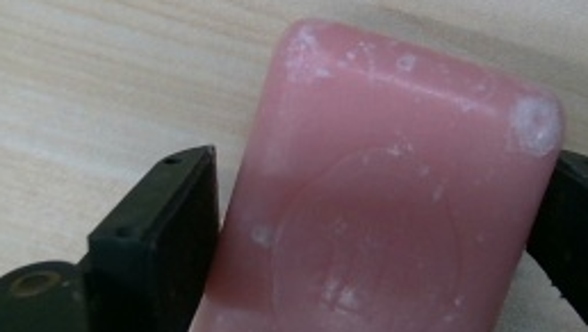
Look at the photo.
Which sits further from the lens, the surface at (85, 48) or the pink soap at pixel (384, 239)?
the surface at (85, 48)

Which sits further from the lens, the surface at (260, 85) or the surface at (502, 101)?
the surface at (260, 85)

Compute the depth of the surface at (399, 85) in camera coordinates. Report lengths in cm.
6.9 cm

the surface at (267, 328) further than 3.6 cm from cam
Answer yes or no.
yes

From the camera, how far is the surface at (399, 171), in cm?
7.1 cm

